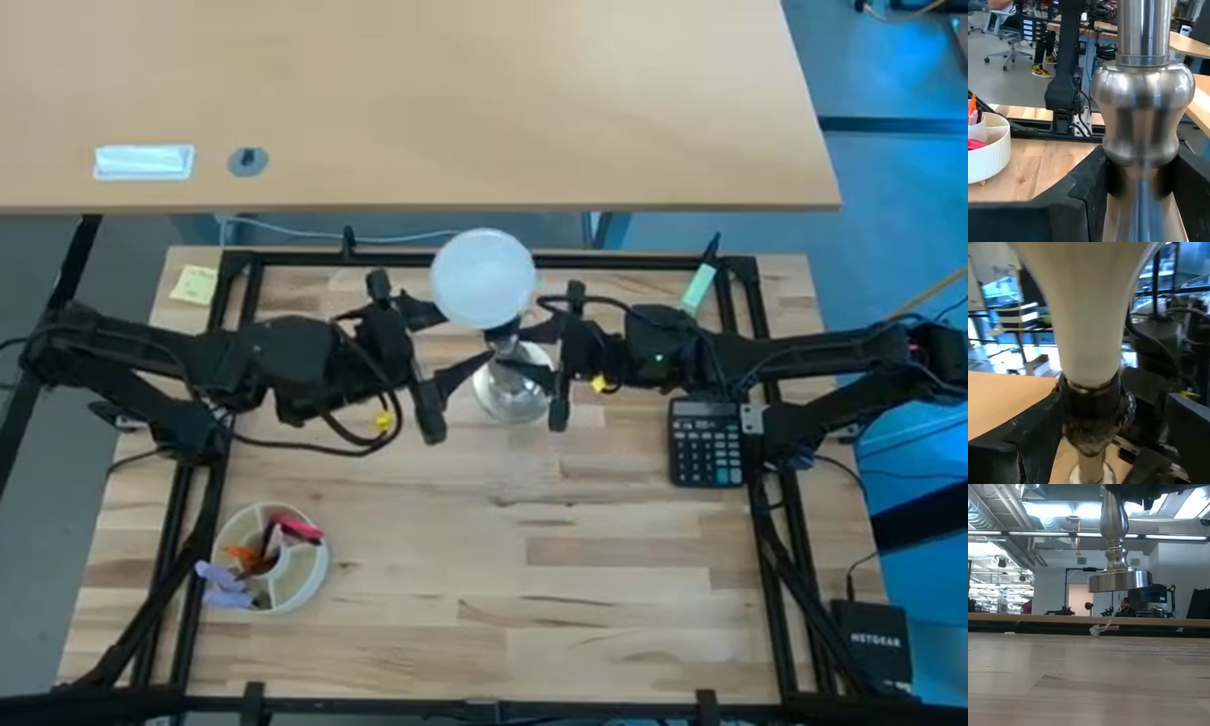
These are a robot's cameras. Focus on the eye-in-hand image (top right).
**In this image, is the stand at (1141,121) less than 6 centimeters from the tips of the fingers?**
Yes.

